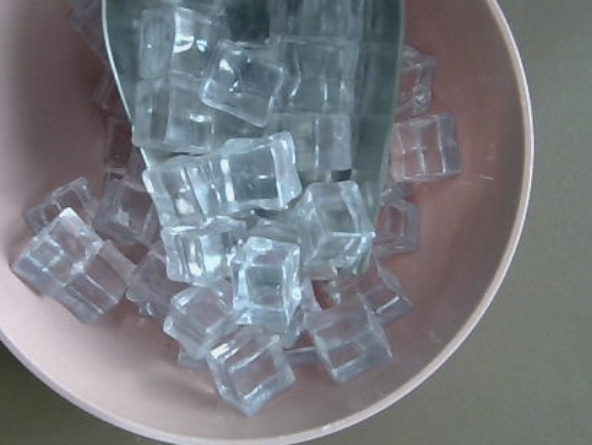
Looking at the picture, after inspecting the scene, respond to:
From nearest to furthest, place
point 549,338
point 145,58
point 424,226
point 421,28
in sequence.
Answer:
point 145,58, point 421,28, point 424,226, point 549,338

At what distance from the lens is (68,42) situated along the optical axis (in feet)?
0.884

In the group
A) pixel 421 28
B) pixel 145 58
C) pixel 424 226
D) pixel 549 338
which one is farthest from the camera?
pixel 549 338

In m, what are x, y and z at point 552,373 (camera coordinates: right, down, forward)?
(0.124, 0.073, 0.338)

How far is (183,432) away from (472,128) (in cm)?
15.5

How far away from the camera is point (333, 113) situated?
0.235 m

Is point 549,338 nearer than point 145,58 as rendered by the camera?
No

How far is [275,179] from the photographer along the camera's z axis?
0.231 metres

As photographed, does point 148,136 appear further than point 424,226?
No

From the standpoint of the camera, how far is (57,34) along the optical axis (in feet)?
0.855

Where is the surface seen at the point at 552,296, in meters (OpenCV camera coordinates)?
(0.123, 0.035, 0.334)

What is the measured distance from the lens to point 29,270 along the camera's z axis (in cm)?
25.1

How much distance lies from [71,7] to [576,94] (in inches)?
9.14

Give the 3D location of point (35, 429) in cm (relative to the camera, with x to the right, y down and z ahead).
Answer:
(-12.9, 10.3, 32.5)

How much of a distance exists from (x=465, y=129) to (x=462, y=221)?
0.117ft

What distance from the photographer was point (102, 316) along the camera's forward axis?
267mm

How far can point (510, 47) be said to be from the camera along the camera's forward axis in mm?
227

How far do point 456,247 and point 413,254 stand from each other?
0.024 meters

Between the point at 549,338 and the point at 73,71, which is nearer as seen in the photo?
the point at 73,71

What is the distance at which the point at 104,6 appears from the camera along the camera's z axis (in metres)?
0.218

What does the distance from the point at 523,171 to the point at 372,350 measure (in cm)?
8.3

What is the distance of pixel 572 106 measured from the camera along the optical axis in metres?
0.327

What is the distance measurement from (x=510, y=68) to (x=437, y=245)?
0.077 meters
